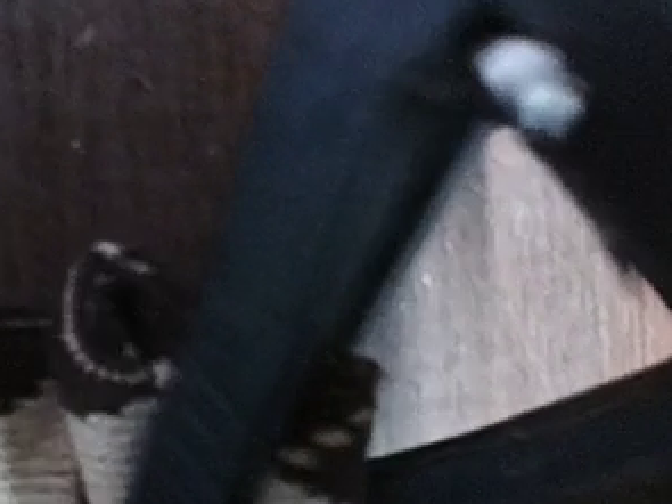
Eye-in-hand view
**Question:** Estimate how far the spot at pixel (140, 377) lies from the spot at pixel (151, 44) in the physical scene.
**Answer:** 0.040 m

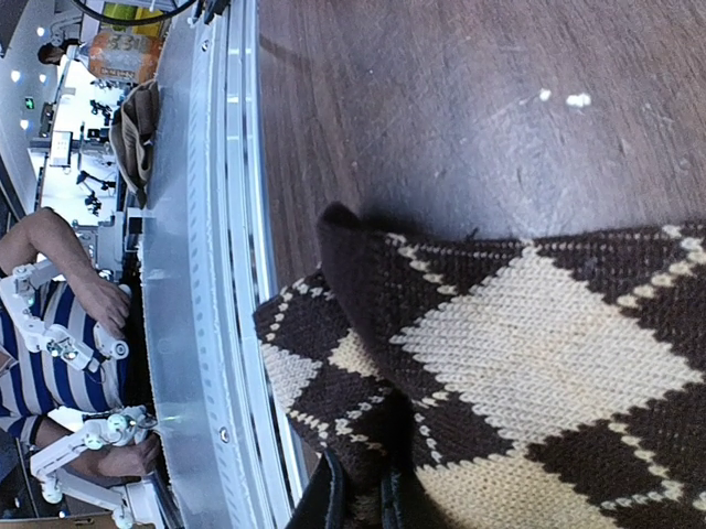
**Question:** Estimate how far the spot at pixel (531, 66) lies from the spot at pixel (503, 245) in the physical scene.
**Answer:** 0.037 m

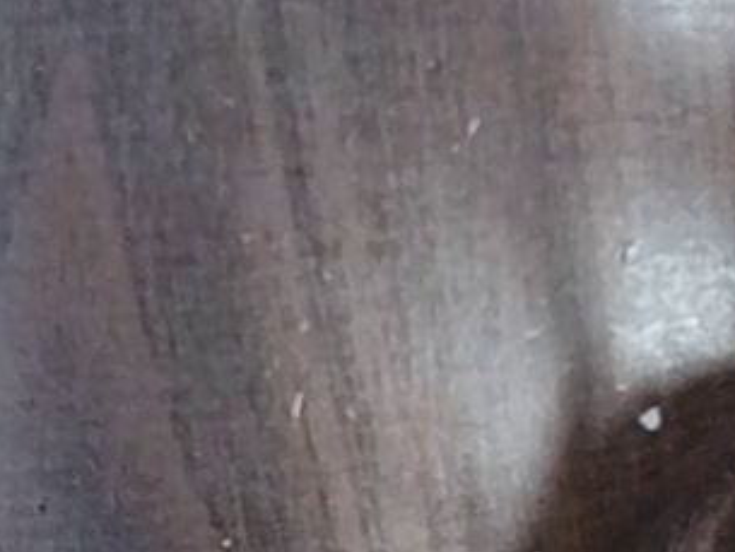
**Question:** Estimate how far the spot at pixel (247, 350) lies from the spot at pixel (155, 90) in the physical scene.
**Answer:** 0.033 m

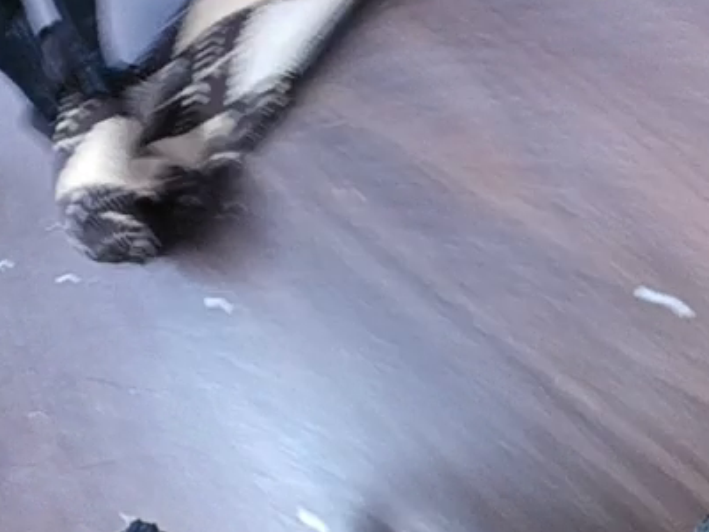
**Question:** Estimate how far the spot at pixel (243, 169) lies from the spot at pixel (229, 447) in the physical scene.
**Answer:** 0.077 m

